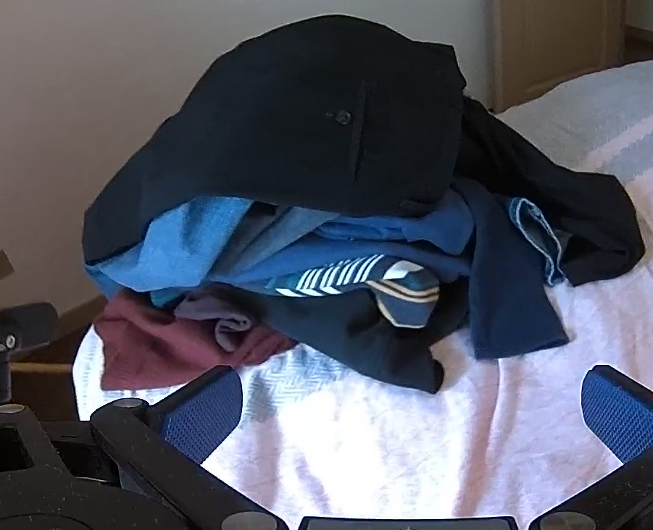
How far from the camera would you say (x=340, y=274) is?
1.721 ft

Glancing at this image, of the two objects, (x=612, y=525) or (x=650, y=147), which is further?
(x=650, y=147)

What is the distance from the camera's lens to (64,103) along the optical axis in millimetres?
1265

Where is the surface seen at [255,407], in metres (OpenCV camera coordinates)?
(-0.074, 0.145, 0.536)

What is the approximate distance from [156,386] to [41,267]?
112.3cm

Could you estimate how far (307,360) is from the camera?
57.6 cm

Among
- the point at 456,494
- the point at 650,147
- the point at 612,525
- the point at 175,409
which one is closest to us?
the point at 612,525

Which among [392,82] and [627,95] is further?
[627,95]

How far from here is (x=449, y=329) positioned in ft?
1.869

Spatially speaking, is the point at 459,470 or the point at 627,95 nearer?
the point at 459,470

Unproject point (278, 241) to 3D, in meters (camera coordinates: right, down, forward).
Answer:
(-0.047, -0.023, 0.529)

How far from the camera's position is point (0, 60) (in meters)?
1.120

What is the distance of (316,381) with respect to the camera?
0.553 m

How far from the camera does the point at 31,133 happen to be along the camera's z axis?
126.1 cm

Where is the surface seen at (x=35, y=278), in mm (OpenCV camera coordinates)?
(-890, 47, 1476)

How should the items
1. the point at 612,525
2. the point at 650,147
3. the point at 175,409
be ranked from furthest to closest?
1. the point at 650,147
2. the point at 175,409
3. the point at 612,525

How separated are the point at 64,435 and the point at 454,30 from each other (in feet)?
5.874

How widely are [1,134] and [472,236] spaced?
125.8 cm

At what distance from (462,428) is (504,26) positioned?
1512 millimetres

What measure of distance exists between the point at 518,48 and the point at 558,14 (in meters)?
0.229

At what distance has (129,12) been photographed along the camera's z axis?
1216 millimetres

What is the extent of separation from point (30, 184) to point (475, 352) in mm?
1291

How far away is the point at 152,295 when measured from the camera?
60.8cm
